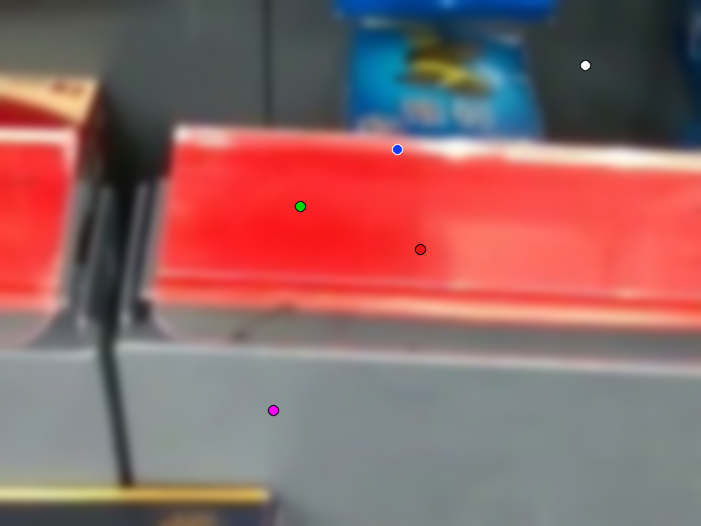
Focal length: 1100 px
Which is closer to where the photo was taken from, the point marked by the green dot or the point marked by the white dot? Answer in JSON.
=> {"value": "point marked by the green dot"}
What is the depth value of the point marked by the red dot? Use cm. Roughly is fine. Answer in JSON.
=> {"value_cm": 22}
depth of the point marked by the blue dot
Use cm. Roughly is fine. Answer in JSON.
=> {"value_cm": 24}
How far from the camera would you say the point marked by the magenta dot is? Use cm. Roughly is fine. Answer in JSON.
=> {"value_cm": 23}
